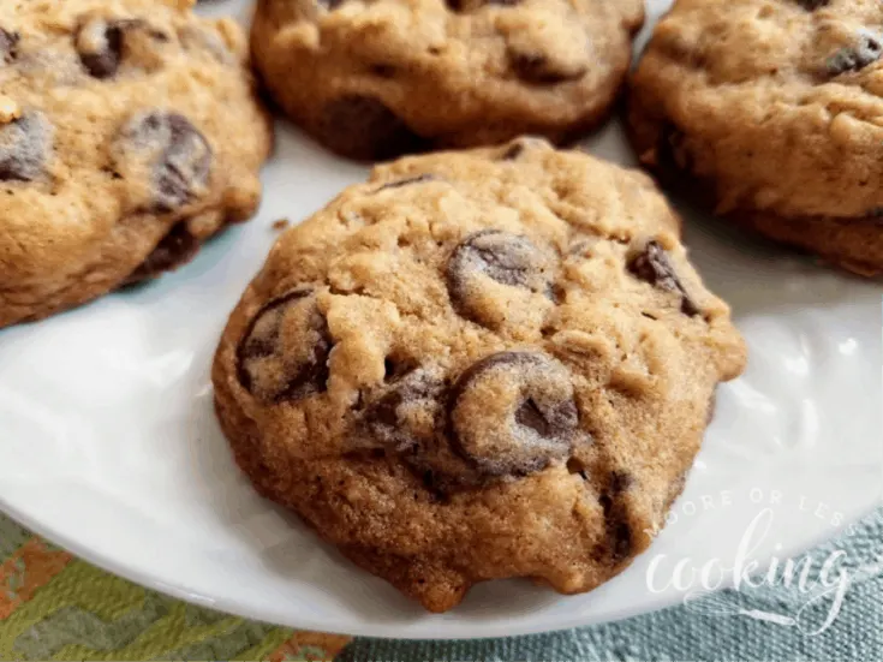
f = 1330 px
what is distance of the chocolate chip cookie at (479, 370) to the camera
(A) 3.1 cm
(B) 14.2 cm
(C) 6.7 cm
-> (B) 14.2 cm
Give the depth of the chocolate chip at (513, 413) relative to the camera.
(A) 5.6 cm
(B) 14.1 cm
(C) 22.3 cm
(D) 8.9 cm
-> (B) 14.1 cm
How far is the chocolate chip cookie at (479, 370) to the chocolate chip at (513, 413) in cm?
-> 0.6 cm.
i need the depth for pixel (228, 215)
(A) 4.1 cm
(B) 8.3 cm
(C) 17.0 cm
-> (C) 17.0 cm
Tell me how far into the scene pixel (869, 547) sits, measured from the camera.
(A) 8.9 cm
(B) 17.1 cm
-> (B) 17.1 cm
